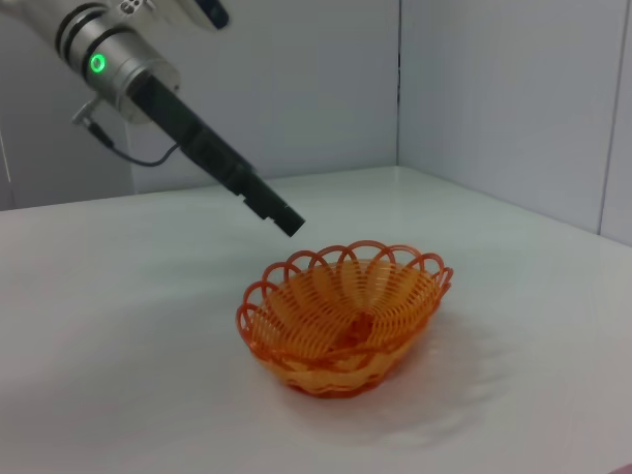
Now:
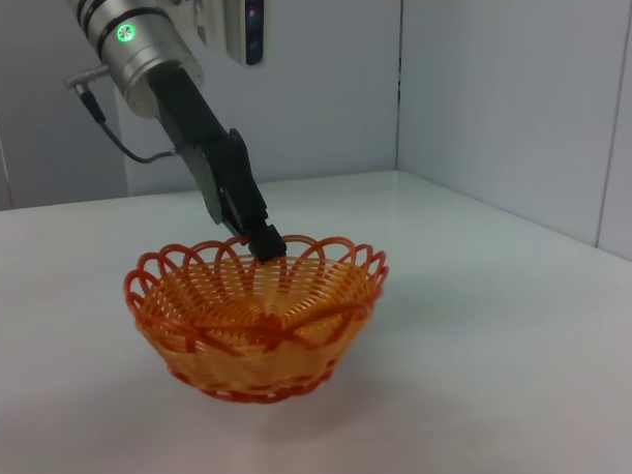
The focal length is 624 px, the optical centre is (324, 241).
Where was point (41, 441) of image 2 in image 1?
[73, 423]
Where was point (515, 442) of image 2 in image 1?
[531, 415]
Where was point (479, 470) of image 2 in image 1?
[498, 441]
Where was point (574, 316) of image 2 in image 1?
[581, 299]
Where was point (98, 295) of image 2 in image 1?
[115, 288]
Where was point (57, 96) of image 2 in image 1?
[60, 98]
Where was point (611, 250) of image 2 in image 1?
[613, 237]
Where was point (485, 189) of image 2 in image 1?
[487, 182]
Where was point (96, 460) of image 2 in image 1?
[128, 439]
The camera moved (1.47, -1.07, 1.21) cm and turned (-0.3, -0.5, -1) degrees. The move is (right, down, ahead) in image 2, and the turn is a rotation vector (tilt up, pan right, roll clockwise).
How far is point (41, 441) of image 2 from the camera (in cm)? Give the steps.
Same point in image 1: (73, 423)
Lens distortion: small
With the camera's turn undone = (73, 423) rotated by (0.3, 0.5, 1) degrees = (77, 414)
Shift in x = 77 - 41 = 36 px
Pixels from centre = 77 - 324 = -247 px
Depth = (focal length · move right - pixels from centre · move ahead) / shift = (624 · 1.47 - (-247) · 1.21) / 36 = (917.28 - (-298.87)) / 36 = 1216.15 / 36 = 33.8 cm
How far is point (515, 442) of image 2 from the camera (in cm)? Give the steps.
Same point in image 1: (531, 415)
Lens distortion: small
With the camera's turn undone = (531, 415) rotated by (0.3, 0.5, 1) degrees = (534, 416)
Shift in y = 416 - 442 = -26 px
Pixels from centre = 416 - 241 = 175 px
Depth = (focal length · move down - pixels from centre · move ahead) / shift = (624 · (-1.07) - 175 · 1.21) / (-26) = (-667.68 - 211.75) / (-26) = -879.43 / (-26) = 33.8 cm
